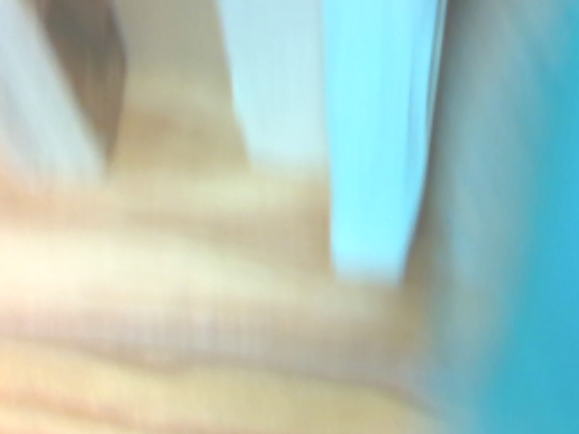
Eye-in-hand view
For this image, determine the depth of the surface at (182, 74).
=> 193 mm
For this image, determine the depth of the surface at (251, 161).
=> 187 mm
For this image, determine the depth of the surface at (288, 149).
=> 181 mm
